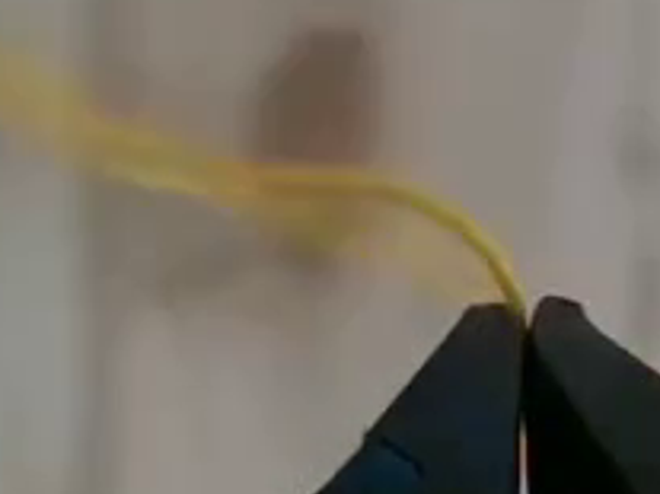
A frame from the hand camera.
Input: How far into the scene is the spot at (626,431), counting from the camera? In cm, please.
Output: 7.3cm
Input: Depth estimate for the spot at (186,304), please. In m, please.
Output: 0.143m
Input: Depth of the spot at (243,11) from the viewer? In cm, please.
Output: 13.5cm
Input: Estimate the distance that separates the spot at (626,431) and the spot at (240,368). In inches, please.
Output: 3.2in
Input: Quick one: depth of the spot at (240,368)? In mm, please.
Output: 147mm
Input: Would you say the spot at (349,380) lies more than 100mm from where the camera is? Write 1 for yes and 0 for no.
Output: 1
